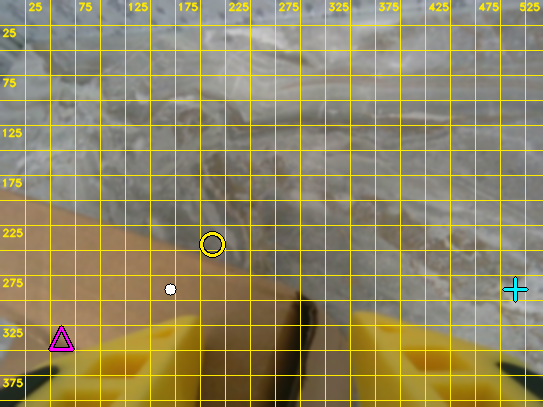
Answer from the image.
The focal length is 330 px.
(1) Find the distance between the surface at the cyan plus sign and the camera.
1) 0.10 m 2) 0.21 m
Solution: 2)
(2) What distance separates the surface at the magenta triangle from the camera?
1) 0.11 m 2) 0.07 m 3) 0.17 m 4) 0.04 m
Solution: 1)
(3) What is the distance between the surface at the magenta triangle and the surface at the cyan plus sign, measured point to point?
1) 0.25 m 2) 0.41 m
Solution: 1)
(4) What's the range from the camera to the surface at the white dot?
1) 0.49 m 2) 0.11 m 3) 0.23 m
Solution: 2)
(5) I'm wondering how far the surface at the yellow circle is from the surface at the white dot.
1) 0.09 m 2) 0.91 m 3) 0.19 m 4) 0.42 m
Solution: 3)
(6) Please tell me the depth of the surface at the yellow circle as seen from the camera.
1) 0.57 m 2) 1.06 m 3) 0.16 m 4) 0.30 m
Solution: 4)
